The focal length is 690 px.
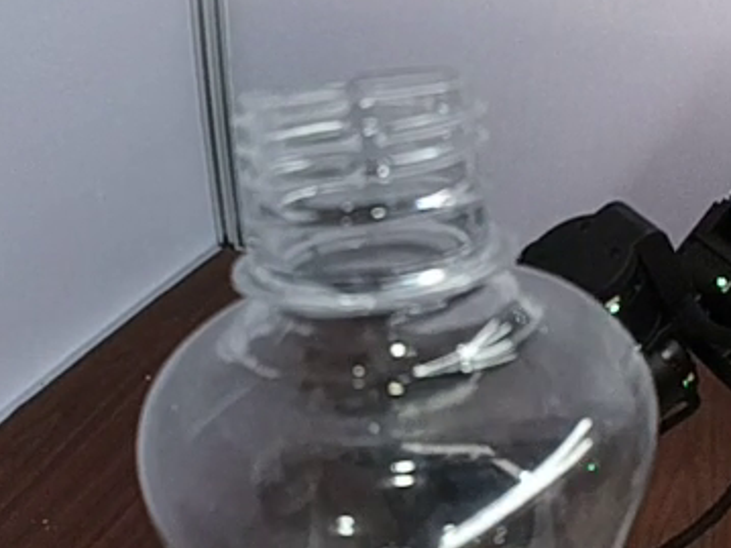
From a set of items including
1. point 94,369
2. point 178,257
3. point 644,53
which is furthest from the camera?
point 178,257

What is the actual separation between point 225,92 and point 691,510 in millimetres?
728

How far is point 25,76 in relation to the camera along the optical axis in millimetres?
611

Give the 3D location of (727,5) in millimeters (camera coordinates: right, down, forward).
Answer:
(343, -265, 562)

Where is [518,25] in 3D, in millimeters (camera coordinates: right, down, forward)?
(155, -259, 669)

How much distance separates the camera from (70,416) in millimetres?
619

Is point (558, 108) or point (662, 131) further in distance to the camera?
point (558, 108)

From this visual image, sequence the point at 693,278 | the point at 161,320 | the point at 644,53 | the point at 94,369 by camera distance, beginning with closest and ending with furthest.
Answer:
the point at 693,278 < the point at 644,53 < the point at 94,369 < the point at 161,320

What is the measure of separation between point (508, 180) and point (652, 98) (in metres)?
0.188

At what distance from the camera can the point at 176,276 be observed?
857mm

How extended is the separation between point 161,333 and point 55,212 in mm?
178

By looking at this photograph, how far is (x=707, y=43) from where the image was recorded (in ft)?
1.930

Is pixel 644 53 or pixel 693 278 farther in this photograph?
pixel 644 53

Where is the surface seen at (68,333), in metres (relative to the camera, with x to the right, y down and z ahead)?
(-0.334, 0.063, 0.720)

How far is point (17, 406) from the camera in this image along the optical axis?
0.635 m

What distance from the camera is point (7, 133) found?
0.605m

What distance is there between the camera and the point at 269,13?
79.4cm

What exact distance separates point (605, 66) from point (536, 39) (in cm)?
7.7

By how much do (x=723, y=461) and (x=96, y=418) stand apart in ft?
1.904

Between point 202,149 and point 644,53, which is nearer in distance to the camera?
point 644,53

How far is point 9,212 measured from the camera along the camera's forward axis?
62.5 cm

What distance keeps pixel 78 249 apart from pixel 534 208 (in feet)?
1.680

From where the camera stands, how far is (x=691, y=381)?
1.094ft
